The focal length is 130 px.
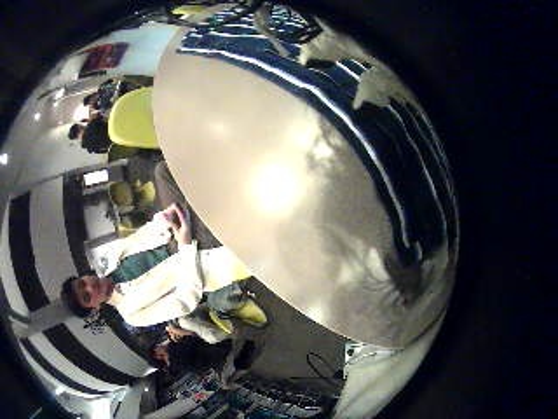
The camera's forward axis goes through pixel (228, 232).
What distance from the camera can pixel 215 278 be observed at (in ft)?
1.958

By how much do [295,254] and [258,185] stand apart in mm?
69

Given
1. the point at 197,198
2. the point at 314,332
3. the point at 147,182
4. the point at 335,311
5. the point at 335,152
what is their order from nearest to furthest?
1. the point at 335,152
2. the point at 335,311
3. the point at 197,198
4. the point at 314,332
5. the point at 147,182

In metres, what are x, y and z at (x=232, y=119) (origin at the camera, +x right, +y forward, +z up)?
(0.006, 0.104, 0.112)

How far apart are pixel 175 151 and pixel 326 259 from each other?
24.4 centimetres

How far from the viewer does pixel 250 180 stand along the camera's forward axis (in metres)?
0.116

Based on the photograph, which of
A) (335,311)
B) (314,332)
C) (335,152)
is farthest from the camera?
(314,332)

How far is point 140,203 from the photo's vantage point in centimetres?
220.3

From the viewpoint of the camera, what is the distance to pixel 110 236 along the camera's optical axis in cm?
494.6

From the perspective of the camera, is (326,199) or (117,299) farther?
(117,299)

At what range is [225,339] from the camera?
959 millimetres

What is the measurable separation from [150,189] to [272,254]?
2754 mm

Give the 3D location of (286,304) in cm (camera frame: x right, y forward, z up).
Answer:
(55.3, 105.3, -67.1)

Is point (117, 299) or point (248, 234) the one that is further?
point (117, 299)

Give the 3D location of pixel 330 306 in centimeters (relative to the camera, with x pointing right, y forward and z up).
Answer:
(9.9, 9.3, -7.1)

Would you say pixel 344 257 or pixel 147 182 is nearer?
pixel 344 257

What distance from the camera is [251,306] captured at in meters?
1.273

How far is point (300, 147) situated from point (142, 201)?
2775 millimetres

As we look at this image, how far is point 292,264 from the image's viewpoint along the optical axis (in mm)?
112

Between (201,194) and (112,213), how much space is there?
655.4cm

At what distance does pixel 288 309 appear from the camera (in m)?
1.053

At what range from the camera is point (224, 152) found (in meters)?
0.125

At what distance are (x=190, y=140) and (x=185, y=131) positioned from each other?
22 millimetres
